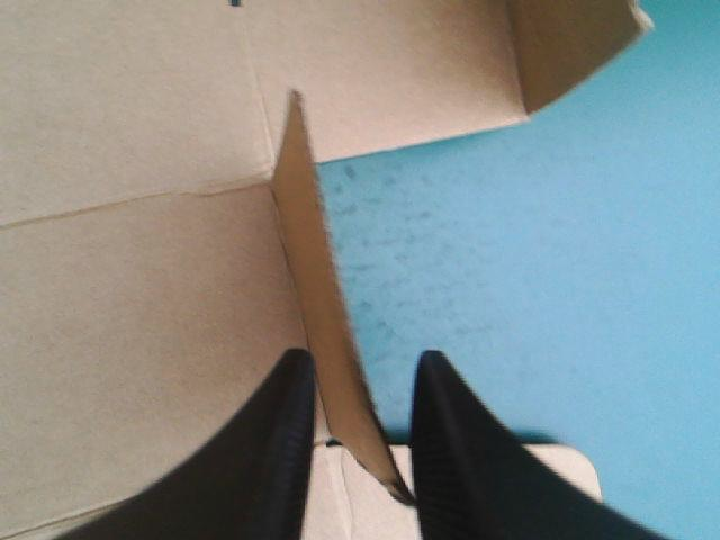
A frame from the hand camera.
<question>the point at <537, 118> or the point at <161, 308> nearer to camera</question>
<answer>the point at <161, 308></answer>
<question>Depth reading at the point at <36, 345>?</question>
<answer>about 185 mm</answer>
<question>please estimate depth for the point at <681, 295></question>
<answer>about 239 mm</answer>
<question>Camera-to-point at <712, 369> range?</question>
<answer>about 243 mm</answer>
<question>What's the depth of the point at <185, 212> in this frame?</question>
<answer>about 196 mm</answer>
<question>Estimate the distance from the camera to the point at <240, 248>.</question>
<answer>about 200 mm</answer>
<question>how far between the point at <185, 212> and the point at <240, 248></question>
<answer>about 23 mm</answer>
